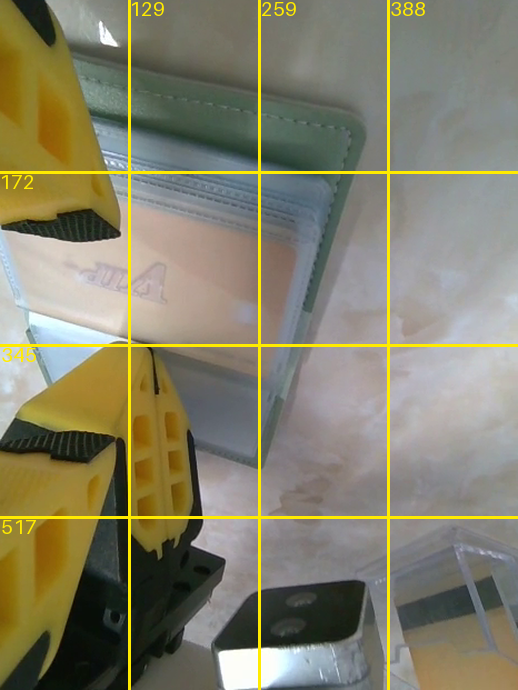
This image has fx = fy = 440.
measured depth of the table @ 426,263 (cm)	11.5
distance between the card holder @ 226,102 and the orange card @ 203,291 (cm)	4.9
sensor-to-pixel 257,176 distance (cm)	10.0
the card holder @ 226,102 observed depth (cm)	9.7
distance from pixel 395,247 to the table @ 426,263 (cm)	1.0
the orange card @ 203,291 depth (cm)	12.5
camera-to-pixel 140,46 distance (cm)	9.3
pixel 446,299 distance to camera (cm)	12.2
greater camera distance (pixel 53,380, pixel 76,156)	pixel 53,380
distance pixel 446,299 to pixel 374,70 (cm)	6.3
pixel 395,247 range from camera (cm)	11.4
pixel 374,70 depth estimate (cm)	8.6
